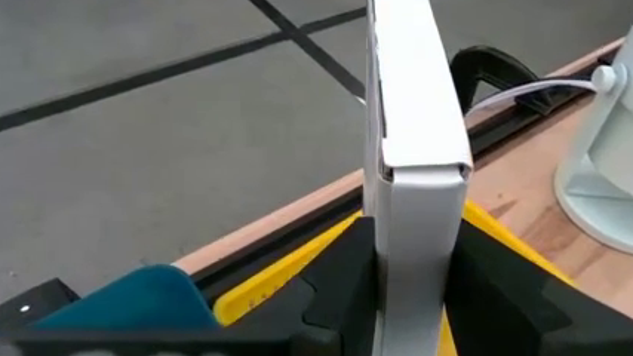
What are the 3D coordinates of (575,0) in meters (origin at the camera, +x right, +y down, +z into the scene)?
(1.549, -1.058, 2.663)

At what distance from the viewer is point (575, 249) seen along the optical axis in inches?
13.43

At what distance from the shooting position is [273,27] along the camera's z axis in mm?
2248

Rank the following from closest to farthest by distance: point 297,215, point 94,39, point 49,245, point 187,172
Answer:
point 297,215 < point 49,245 < point 187,172 < point 94,39

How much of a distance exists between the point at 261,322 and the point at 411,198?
0.032 m

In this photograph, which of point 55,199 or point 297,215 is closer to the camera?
point 297,215

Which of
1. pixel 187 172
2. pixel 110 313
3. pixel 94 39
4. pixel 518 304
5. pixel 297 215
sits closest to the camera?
pixel 518 304

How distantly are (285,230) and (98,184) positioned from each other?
4.413 ft

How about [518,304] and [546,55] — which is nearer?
[518,304]

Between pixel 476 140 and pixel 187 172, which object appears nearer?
pixel 476 140

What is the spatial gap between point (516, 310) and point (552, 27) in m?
2.782

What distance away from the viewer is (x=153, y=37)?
2.130 m

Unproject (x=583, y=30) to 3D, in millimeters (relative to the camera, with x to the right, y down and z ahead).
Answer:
(1437, -794, 2406)

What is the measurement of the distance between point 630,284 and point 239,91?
1.696 metres

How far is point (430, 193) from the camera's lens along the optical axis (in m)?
0.079

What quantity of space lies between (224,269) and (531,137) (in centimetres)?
30.1

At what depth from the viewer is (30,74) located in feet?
6.212

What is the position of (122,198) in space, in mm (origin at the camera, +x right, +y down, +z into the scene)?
(-564, 57, 1479)

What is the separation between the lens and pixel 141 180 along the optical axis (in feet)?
5.043

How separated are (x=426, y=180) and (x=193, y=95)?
1.861 m

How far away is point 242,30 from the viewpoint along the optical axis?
2.220 meters

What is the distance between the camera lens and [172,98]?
6.006 feet

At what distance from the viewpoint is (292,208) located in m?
0.345
